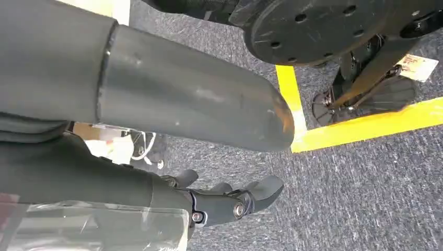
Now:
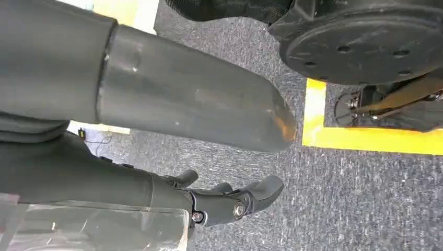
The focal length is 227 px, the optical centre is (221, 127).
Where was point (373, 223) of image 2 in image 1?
[381, 212]
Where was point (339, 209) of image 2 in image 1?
[345, 207]
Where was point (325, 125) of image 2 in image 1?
[308, 128]
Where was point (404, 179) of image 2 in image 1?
[395, 159]
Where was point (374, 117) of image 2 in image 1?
[350, 108]
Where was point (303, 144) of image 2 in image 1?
[293, 151]
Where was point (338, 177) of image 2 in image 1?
[334, 174]
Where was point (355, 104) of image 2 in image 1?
[329, 101]
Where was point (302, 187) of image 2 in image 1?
[304, 195]
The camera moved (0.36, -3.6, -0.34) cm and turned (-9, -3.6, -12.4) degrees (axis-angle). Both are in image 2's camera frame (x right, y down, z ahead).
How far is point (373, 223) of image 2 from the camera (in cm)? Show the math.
In image 1: (381, 212)
Lens distortion: small
Without the rotation = (381, 212) rotated by (9, 3.6, 12.4) degrees = (375, 209)
Shift in y = 209 - 223 = -14 px
Pixels from centre = 209 - 127 = 82 px
Depth = (focal length · move down - pixels from centre · move ahead) / shift = (227 · (-3.6) - 82 · (-0.34)) / (-14) = (-817.2 - (-27.88)) / (-14) = -789.32 / (-14) = 56.4 cm
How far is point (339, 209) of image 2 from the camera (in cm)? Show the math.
In image 1: (345, 207)
Lens distortion: small
Without the rotation = (345, 207) rotated by (9, 3.6, 12.4) degrees = (341, 196)
Shift in y = 196 - 209 = -13 px
Pixels from centre = 196 - 127 = 69 px
Depth = (focal length · move down - pixels from centre · move ahead) / shift = (227 · (-3.6) - 69 · (-0.34)) / (-13) = (-817.2 - (-23.46)) / (-13) = -793.74 / (-13) = 61.1 cm
